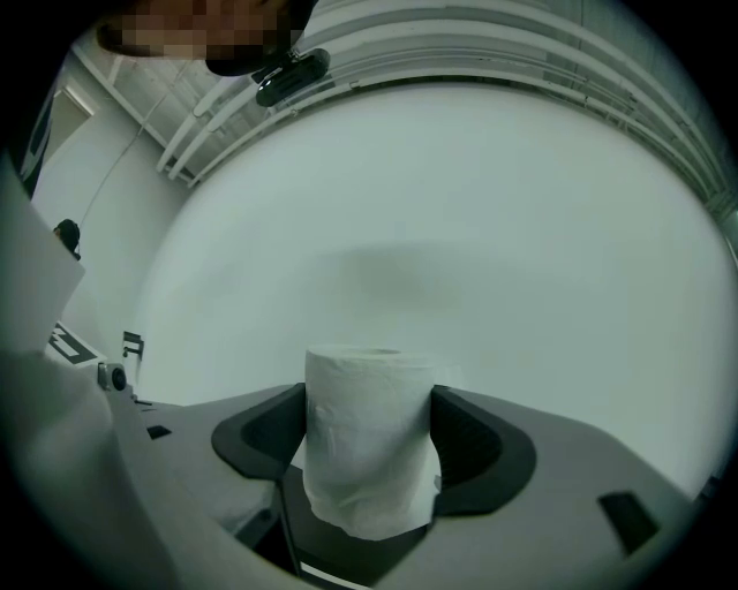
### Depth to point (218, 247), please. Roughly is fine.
37 centimetres

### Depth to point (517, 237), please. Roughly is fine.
18 centimetres

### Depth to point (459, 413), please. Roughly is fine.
7 centimetres

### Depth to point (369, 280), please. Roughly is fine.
21 centimetres

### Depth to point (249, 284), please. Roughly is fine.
27 centimetres

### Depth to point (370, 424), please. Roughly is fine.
9 centimetres

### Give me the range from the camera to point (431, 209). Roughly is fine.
23 centimetres

